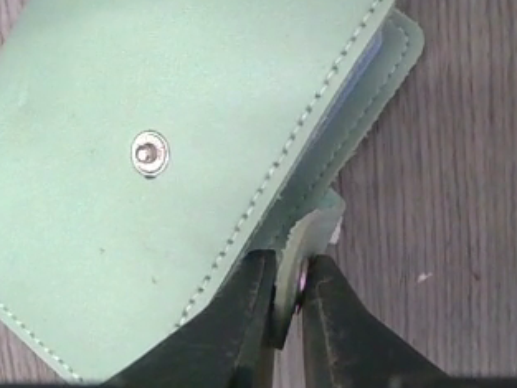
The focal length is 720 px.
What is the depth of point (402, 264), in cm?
17.5
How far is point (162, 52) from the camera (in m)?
0.136
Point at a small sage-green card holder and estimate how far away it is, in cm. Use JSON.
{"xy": [212, 47], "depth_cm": 13.2}
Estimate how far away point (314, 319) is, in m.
0.107
